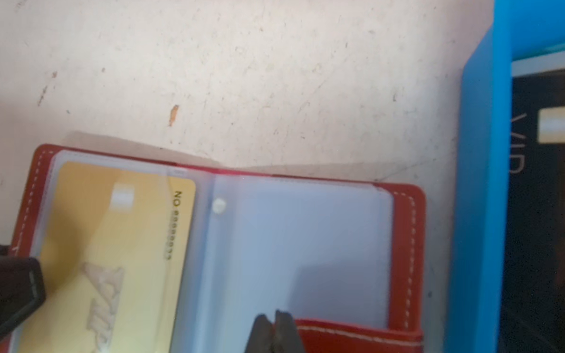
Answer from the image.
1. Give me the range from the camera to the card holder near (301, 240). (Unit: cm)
approximately 11.4 cm
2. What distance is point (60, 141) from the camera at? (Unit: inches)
approximately 5.7 in
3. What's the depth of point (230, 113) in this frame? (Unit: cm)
approximately 14.1 cm
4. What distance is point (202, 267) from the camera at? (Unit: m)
approximately 0.121 m
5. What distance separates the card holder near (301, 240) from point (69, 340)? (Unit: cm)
approximately 9.0 cm
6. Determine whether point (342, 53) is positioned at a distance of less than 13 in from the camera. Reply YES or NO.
YES
